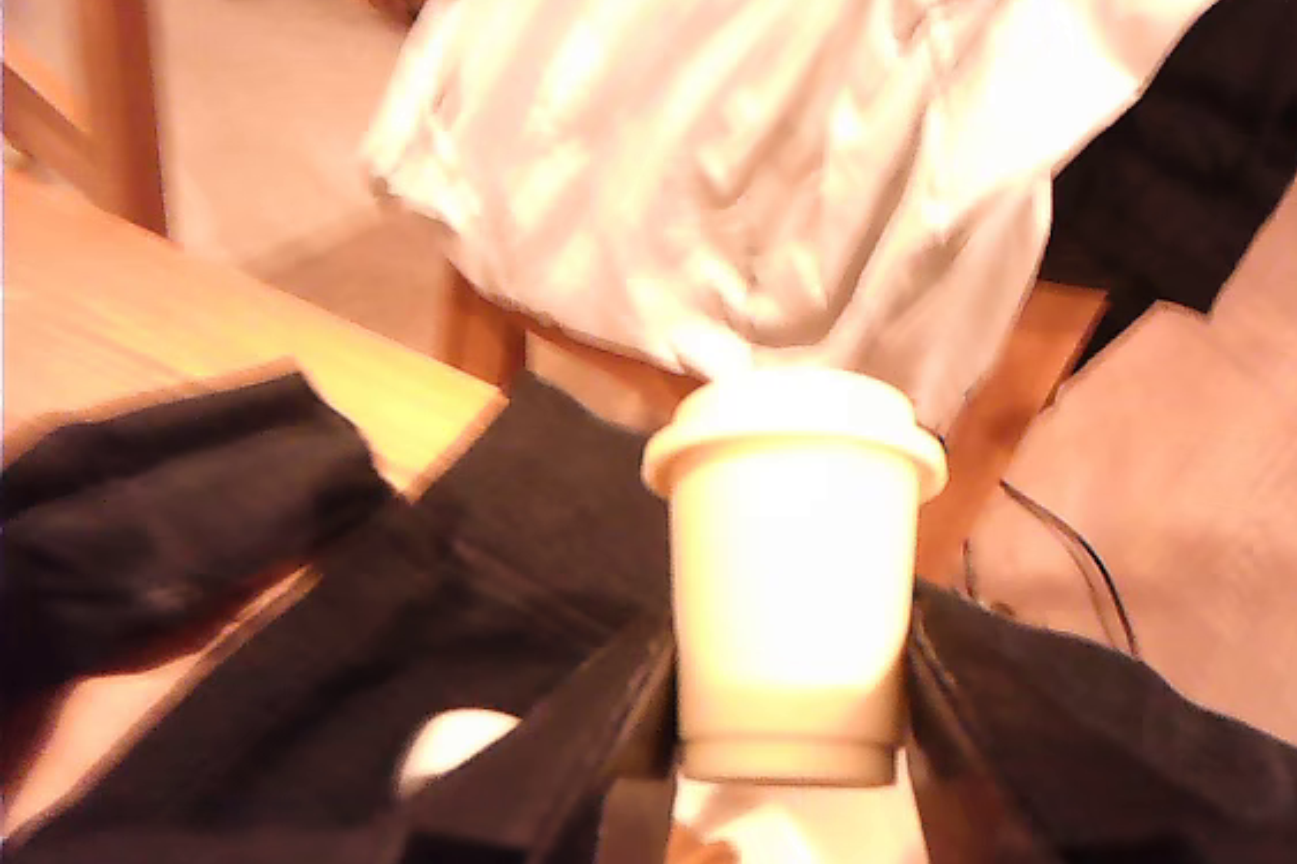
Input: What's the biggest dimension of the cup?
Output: about 4.5 centimetres
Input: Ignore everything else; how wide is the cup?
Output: about 2.8 centimetres
